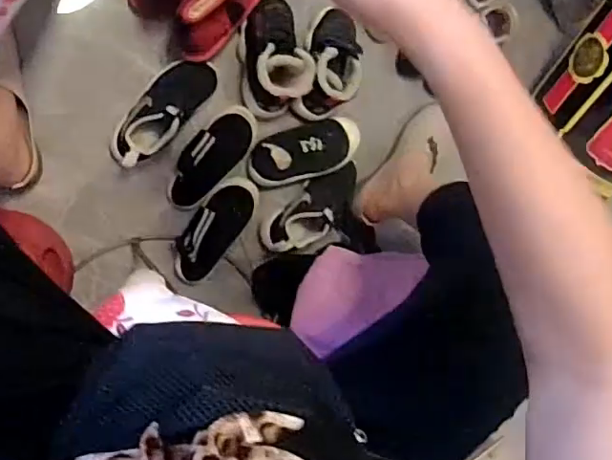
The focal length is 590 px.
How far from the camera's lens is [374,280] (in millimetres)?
908

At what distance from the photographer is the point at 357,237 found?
36.80 inches

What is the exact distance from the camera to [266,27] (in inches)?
29.98

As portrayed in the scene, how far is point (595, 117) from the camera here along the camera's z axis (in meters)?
0.950

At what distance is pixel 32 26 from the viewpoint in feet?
2.288

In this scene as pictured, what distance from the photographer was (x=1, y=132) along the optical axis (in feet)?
1.955

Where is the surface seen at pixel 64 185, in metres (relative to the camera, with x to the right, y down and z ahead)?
(-0.329, -0.061, 0.753)

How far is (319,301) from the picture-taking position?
2.761 feet

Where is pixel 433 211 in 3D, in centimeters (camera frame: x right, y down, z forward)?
(16.0, -2.0, 71.8)

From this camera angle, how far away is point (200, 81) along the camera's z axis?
77.1 centimetres

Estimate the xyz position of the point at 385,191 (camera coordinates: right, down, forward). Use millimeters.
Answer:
(118, -55, 861)

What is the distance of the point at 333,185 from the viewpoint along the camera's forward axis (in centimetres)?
89.0
